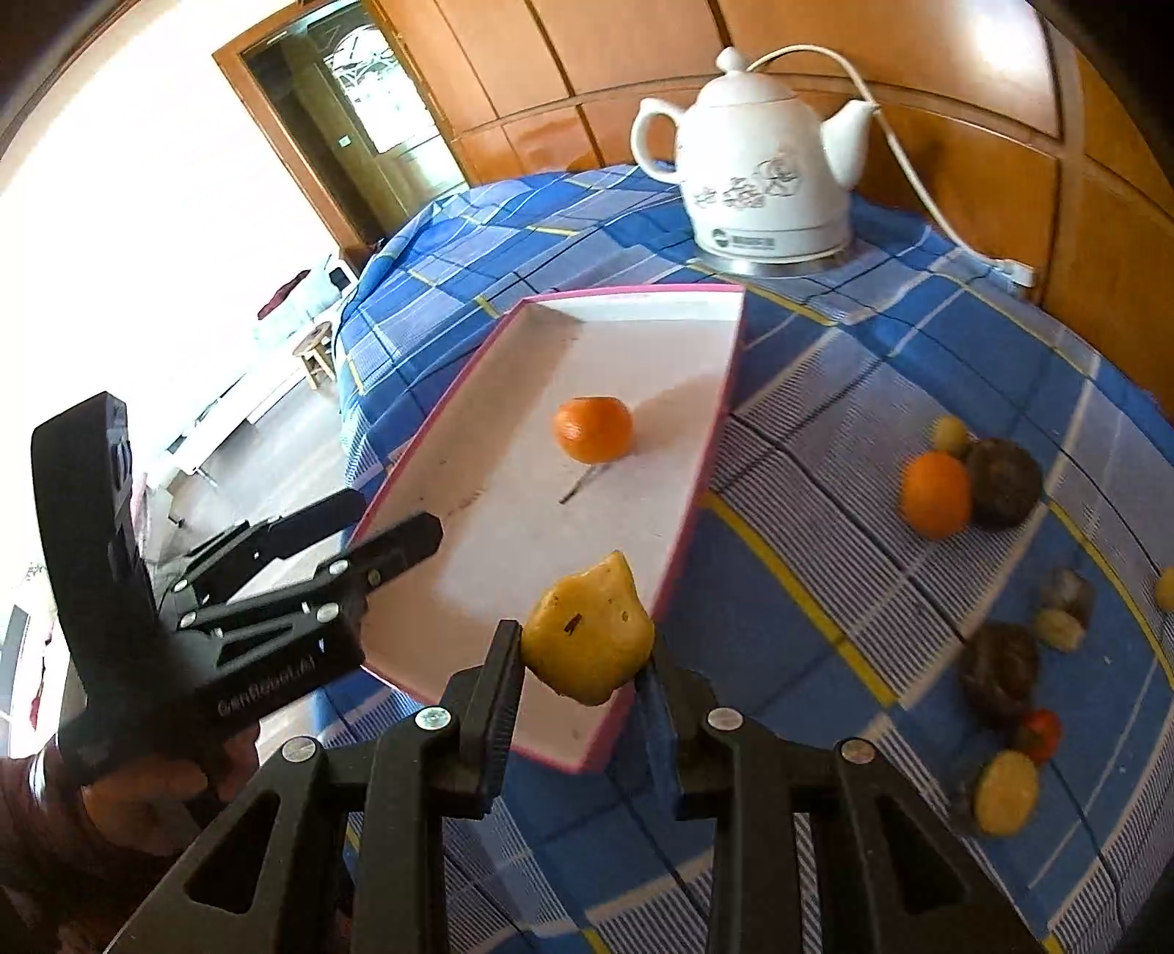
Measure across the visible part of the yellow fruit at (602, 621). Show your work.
True size ≈ 3.2 cm
Edge pixels: (540, 679), (636, 591)
Apparent size = √((636 - 540)² + (679 - 591)²) = 130 px
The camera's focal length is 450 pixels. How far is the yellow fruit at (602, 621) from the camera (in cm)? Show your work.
Distance from the camera = focal length · true size / apparent size = 450 · 3.2 / 130 = 11.1 cm
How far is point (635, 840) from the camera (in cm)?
14.2
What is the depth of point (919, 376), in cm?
20.7
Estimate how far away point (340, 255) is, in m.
1.802
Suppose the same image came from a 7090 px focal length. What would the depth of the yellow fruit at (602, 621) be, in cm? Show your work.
Distance from the camera = focal length · true size / apparent size = 7090 · 3.2 / 130 = 174.5 cm
